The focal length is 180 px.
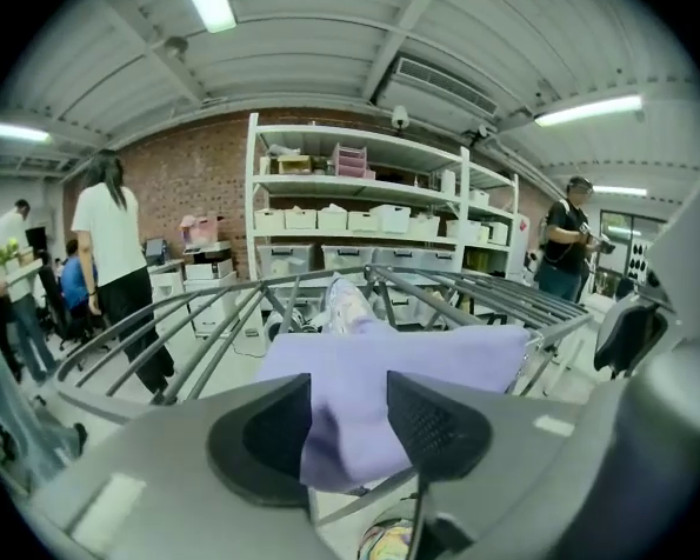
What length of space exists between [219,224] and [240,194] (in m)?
0.414

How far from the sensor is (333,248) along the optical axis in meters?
1.371

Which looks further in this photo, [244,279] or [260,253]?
[244,279]

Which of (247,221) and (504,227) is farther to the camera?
(504,227)

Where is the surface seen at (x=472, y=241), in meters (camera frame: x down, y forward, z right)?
(-0.430, 1.717, 1.340)

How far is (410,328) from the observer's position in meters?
1.884

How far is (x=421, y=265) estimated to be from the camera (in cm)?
156.9

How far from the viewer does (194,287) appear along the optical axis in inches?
53.55

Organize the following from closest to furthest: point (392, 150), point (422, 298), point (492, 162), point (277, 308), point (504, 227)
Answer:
1. point (422, 298)
2. point (277, 308)
3. point (392, 150)
4. point (504, 227)
5. point (492, 162)

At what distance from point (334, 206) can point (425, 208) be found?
4.393ft

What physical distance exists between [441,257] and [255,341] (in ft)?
6.374

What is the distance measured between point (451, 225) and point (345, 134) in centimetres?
144.8

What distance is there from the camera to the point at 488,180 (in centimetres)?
174.9

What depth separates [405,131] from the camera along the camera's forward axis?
72.49 inches

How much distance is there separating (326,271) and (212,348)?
5.250 feet

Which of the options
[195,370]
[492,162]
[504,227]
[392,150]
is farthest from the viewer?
[492,162]

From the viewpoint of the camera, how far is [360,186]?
139.7cm

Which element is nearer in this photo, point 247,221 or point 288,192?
point 247,221

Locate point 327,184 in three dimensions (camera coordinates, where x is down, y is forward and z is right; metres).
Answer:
(-0.775, 1.340, -0.179)

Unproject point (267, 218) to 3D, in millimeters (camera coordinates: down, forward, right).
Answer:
(-486, 1285, -640)

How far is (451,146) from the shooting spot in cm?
199.1

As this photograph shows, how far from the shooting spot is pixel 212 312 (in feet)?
4.758

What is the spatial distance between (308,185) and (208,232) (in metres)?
0.994
